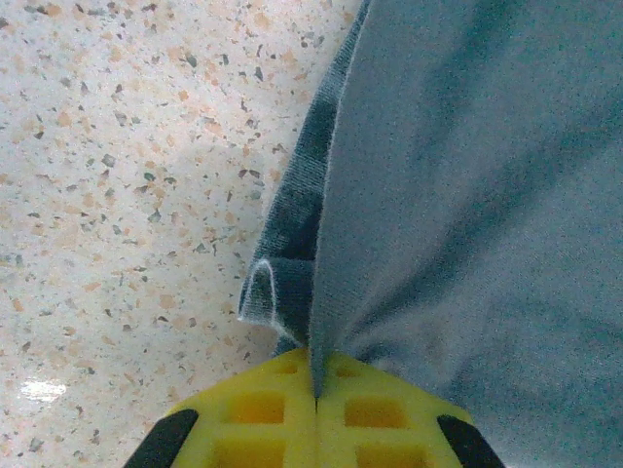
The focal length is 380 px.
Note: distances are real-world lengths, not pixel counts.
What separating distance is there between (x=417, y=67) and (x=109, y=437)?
0.13m

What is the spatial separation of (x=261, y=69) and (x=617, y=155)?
0.13 m

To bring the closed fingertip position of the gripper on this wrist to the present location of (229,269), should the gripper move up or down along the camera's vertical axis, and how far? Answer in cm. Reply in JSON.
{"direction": "up", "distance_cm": 2.4}

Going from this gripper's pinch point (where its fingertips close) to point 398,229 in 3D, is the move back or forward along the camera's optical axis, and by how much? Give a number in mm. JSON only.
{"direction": "forward", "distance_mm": 19}

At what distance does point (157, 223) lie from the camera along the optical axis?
3.82 inches

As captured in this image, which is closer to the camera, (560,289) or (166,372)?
(166,372)

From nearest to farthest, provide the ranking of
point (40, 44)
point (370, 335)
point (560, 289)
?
point (40, 44) → point (370, 335) → point (560, 289)

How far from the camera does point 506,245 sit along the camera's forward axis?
125 millimetres

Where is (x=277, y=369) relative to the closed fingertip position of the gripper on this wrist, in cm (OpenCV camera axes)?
(-0.8, -0.5, -1.3)

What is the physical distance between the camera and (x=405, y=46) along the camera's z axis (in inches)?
4.27

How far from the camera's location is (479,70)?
0.388 feet

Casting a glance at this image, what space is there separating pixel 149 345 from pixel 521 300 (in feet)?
0.38

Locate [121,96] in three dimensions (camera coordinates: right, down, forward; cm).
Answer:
(-4.7, -3.4, 9.2)

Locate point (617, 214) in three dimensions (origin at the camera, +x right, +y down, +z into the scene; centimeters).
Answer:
(10.9, -0.7, 13.3)

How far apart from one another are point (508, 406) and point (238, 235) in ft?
0.35

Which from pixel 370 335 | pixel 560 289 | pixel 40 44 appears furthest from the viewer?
pixel 560 289

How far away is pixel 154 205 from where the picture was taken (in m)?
0.10

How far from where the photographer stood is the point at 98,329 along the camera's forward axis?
0.315ft

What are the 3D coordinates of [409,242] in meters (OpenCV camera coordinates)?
(0.029, 0.003, 0.114)

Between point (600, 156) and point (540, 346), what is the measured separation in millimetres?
69

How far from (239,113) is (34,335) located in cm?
7.6

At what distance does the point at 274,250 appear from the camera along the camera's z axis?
0.10 meters

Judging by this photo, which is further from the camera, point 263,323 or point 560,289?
point 560,289

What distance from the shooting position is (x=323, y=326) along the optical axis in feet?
0.30

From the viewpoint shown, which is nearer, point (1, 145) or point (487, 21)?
point (1, 145)

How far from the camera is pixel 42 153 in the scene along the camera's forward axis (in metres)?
0.09

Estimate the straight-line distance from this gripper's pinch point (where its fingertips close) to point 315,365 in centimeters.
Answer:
1.6
